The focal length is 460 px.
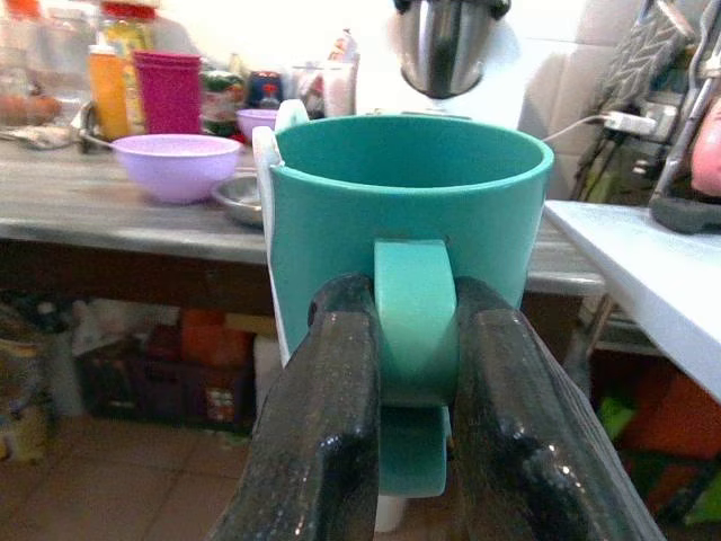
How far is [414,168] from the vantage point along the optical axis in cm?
16.4

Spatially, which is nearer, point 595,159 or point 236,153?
point 236,153

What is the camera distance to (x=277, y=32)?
3.373ft

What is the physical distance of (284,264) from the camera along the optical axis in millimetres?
116

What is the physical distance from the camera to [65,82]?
3.312 ft

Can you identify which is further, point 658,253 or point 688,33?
point 688,33

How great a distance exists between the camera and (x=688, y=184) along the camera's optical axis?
70.8 cm

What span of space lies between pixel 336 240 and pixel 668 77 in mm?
950

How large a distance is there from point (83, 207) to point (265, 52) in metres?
0.676

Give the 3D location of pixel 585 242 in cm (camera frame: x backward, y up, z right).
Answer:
(-58.3, 2.8, 28.6)

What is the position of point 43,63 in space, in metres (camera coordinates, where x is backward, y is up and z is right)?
(-1.034, 0.453, -0.713)

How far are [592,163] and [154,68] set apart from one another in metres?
0.846

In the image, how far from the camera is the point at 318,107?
39.73 inches

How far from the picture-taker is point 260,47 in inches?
41.00

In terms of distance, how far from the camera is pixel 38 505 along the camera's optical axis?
3.116 feet

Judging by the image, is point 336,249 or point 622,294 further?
point 622,294

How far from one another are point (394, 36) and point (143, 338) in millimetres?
901

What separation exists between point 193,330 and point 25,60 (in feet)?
2.336

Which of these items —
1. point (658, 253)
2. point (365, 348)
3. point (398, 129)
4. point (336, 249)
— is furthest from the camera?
point (658, 253)

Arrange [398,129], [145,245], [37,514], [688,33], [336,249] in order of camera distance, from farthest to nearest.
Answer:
[37,514], [688,33], [145,245], [398,129], [336,249]

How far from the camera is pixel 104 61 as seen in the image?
0.774m

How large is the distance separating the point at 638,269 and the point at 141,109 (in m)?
0.825

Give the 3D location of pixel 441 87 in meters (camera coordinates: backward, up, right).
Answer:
(-0.810, 0.314, 0.142)
